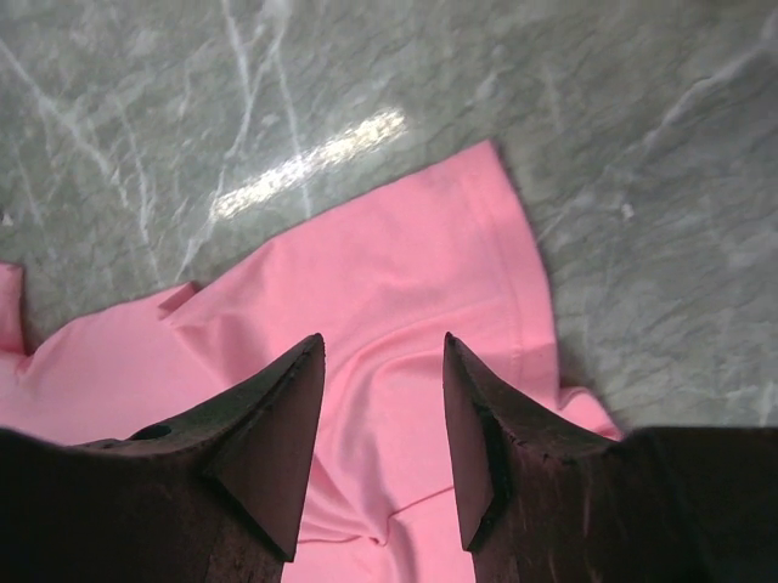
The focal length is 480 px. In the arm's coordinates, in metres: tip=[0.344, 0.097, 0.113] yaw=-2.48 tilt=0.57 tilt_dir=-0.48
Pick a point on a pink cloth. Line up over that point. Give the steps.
Pink cloth: at (426, 258)
Spot straight below the gripper: (442, 255)
Offset right in the picture ~ -0.008 m
Offset up in the picture ~ -0.002 m
Picture right, in the arm's axes = (cos(yaw), sin(yaw)) = (cos(-2.48), sin(-2.48)) = (-0.789, -0.614)
Picture up, in the arm's axes = (-sin(yaw), cos(yaw)) = (0.614, -0.789)
Move = offset right * picture right + offset up * picture up = -0.008 * (-0.789, -0.614) + (-0.002) * (0.614, -0.789) = (0.005, 0.006) m
New position = tip + move = (0.344, 0.097) + (0.005, 0.006) = (0.349, 0.103) m
Distance to move = sqrt(0.005**2 + 0.006**2) = 0.008 m
Lined up before the move (within 0.02 m)? 0.008 < 0.02, so yes
